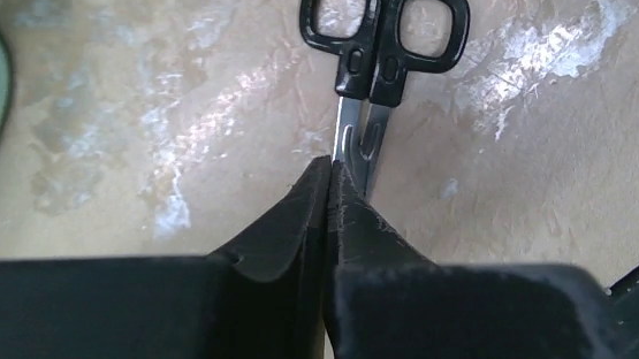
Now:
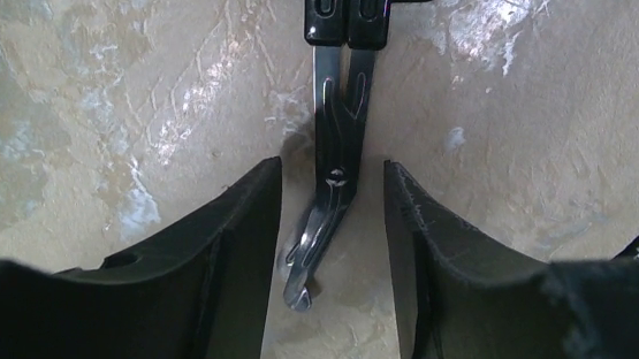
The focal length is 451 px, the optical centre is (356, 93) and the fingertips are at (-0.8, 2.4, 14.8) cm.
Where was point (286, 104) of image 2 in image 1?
[311, 140]
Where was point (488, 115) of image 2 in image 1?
[479, 172]
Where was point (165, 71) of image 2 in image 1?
[216, 101]
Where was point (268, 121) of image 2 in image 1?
[295, 153]
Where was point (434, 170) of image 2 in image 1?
[429, 214]
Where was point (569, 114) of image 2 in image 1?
[547, 180]
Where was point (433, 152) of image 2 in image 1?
[430, 197]
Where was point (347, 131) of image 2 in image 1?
[360, 171]
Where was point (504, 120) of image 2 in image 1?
[492, 178]
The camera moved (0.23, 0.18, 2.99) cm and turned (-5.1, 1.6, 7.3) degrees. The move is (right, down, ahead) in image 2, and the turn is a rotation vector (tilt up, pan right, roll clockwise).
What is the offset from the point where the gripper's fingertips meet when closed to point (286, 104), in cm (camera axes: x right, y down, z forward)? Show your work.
Same point in image 1: (311, 140)
Lens distortion: small, but the point shifts too little to triangulate reliably
Estimated depth ≈ 14.9 cm
Right of the camera = (x - centre x) · depth / focal length = (286 - 356) · 14.9 / 451 = -2.3 cm
Down from the camera = (y - centre y) · depth / focal length = (104 - 93) · 14.9 / 451 = 0.4 cm
Offset = (right, down, depth) - fingertips = (-2.3, 0.4, 14.9) - (-0.8, 2.4, 14.8) = (-1.5, -2.0, 0.1) cm
Would closing now pinch that exact spot? no
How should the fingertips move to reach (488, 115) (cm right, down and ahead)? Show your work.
Same point in image 1: (479, 172)
Lens distortion: small
With the camera's turn undone = (479, 172) rotated by (5.1, -1.6, -7.3) degrees = (471, 116)
Disparity in x = 471 - 488 = -17 px
Pixels from centre = 471 - 356 = 115 px
Depth = (focal length · move right - pixels from centre · move ahead) / disparity = (451 · 0.23 - 115 · 2.99) / (-17) = (103.73 - 343.85) / (-17) = -240.12 / (-17) = 14.1 cm
Right of the camera = (x - centre x) · depth / focal length = (488 - 356) · 14.1 / 451 = 4.1 cm
Down from the camera = (y - centre y) · depth / focal length = (115 - 93) · 14.1 / 451 = 0.7 cm
Offset = (right, down, depth) - fingertips = (4.1, 0.7, 14.1) - (-0.8, 2.4, 14.8) = (4.9, -1.7, -0.7) cm
Would closing now pinch that exact spot? maybe
